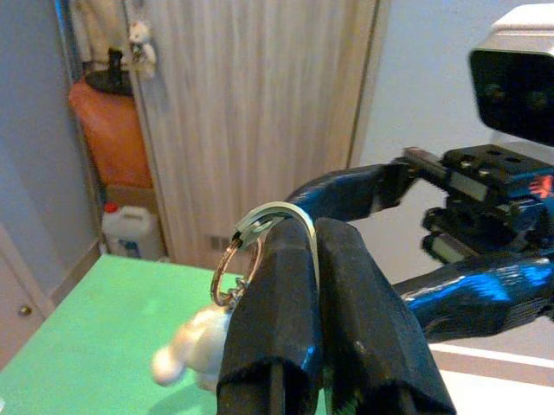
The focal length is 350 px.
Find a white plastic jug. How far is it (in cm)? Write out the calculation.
Location: (130, 226)
Edges: (101, 227), (160, 236)
Size in pixels = √((160 − 101)² + (236 − 227)²) = 60 px
Real size ≈ 17.3 cm
Distance from the camera = focal length × real size / size in pixels = 350 × 17.3 / 60 = 100.9 cm
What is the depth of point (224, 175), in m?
0.91
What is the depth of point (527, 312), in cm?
11.5
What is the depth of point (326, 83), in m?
0.76
